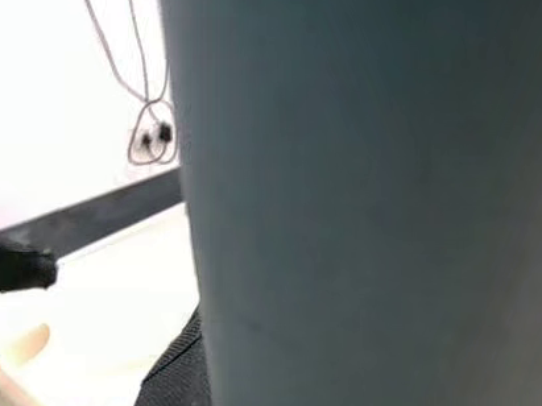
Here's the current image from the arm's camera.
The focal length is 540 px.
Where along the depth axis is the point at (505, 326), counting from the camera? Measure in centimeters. ~4.5 cm
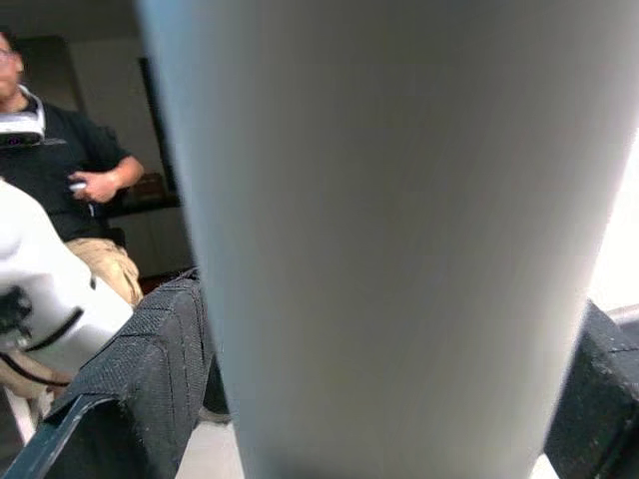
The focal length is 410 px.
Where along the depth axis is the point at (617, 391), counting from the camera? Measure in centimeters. ~6.0 cm
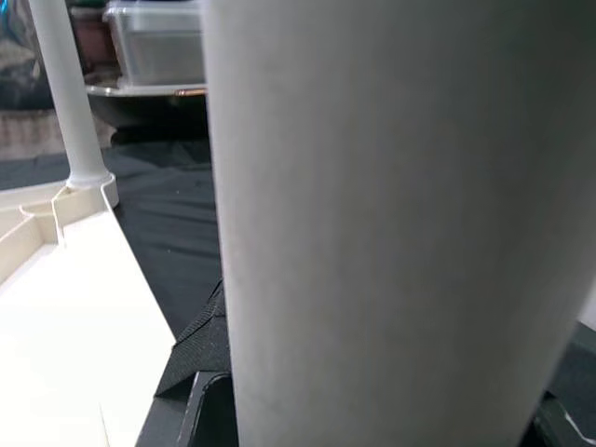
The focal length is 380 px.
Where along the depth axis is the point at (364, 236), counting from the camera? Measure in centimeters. ~4.5 cm
